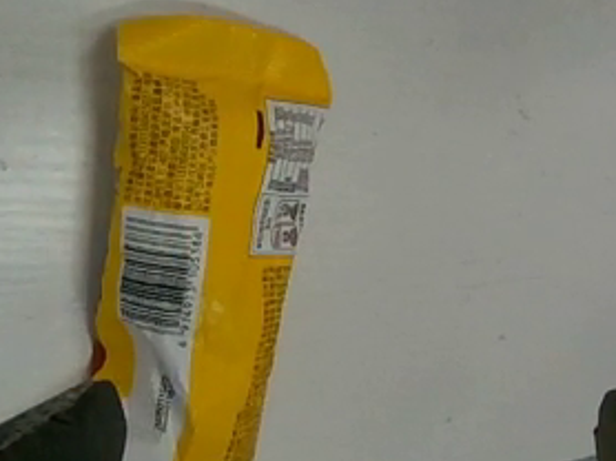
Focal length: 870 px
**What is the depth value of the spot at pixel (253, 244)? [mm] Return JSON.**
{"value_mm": 234}

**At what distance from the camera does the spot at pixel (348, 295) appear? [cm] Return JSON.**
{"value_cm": 28.4}

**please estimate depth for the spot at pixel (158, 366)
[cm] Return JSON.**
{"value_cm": 22.5}

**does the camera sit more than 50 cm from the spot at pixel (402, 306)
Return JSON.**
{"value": false}

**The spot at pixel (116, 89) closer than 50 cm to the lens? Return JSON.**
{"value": true}

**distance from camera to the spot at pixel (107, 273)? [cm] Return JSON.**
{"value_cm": 22.6}

